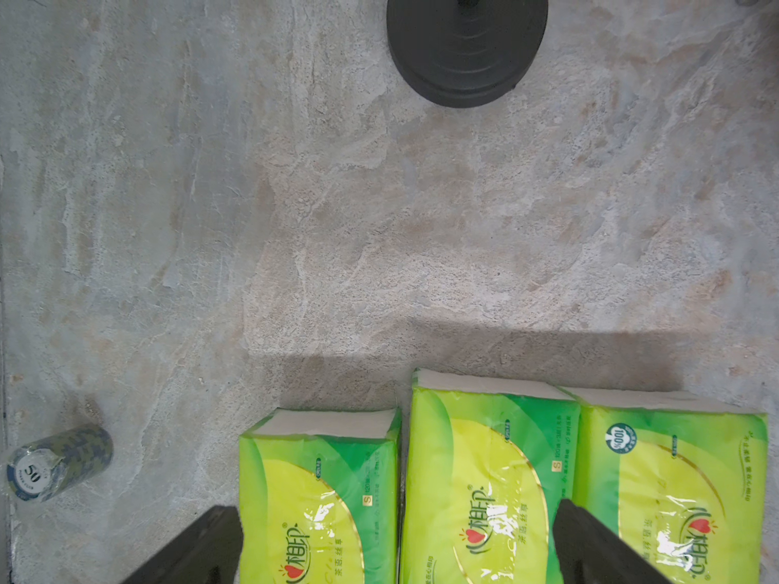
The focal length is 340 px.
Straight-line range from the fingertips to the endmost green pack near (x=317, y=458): 5 inches.
